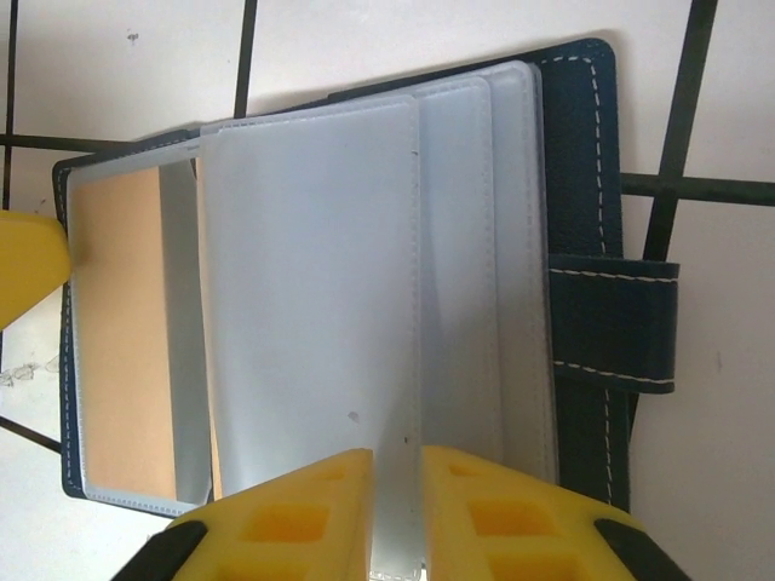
Seen from the wrist camera, is moving the tan-gold credit card @ [115, 327] toward the frosted wallet sleeve @ [315, 279] a move to the right or to the left? Answer: right
What horizontal direction, left or right, takes the open dark blue wallet @ [581, 182] to the frosted wallet sleeve @ [315, 279] in this picture? Answer: left
Up or down: which image direction moves the gripper toward the frosted wallet sleeve @ [315, 279]? Answer: up
What is the depth of the tan-gold credit card @ [115, 327] relative to the open dark blue wallet @ [581, 182], as seen from the camera: closer or farther? Answer: farther
